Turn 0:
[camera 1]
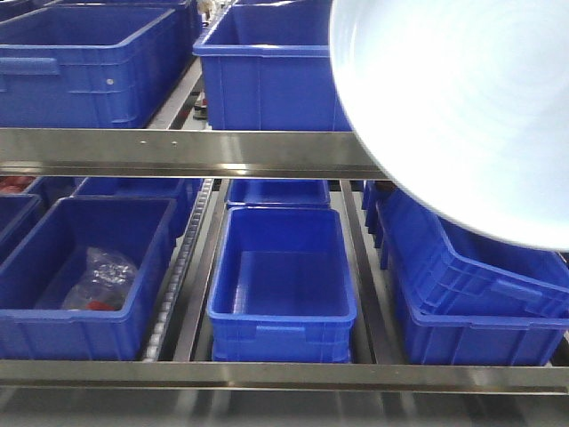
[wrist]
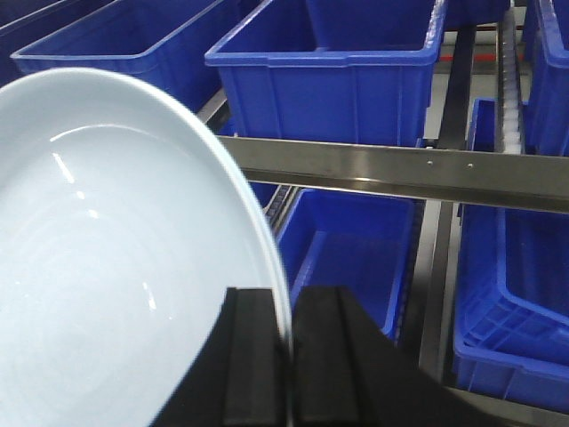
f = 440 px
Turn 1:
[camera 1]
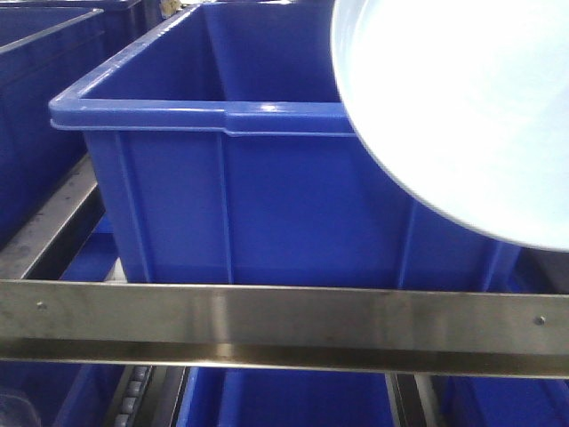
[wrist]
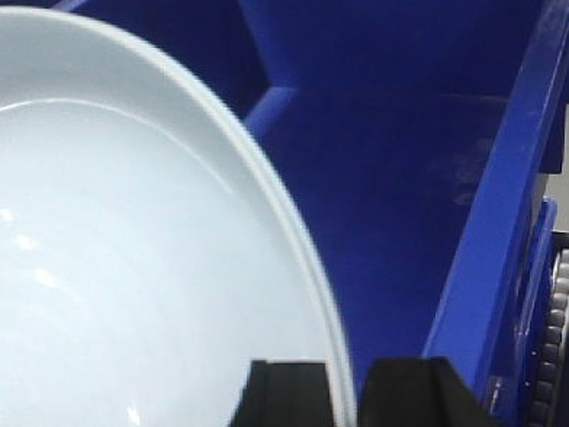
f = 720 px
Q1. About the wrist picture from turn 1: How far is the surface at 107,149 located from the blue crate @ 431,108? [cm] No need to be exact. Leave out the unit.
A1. 50

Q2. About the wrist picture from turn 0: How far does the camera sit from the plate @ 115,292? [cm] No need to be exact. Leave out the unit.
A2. 17

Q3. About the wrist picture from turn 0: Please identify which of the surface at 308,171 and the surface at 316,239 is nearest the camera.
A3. surface at 308,171

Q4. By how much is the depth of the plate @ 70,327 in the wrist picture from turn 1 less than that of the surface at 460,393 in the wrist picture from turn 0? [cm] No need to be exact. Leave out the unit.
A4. 73

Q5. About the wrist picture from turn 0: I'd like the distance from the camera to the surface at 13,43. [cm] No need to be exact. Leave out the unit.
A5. 106

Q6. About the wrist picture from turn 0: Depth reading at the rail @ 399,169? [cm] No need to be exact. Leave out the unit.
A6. 70

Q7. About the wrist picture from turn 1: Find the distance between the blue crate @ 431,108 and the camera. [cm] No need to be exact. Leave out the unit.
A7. 63

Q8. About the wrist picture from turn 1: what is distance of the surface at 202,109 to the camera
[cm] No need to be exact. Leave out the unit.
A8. 14

